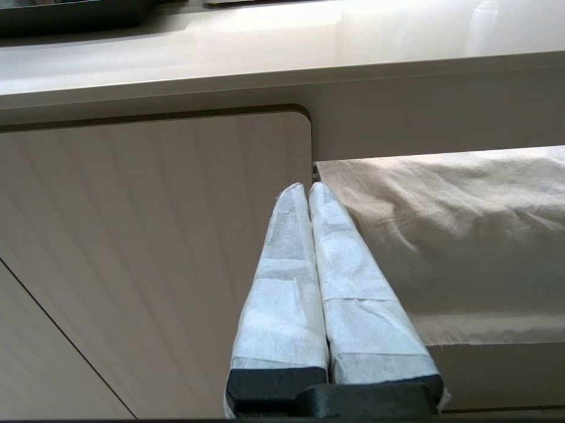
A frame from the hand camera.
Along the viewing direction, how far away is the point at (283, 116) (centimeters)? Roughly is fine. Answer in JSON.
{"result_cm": 37}
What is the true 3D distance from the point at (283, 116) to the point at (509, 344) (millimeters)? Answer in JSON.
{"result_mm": 611}
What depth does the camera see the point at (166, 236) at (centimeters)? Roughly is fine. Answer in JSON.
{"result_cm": 47}
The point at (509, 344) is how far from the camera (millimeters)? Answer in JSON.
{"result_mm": 695}
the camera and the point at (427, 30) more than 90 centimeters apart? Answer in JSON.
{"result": false}
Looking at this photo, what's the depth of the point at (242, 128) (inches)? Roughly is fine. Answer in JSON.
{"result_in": 15}
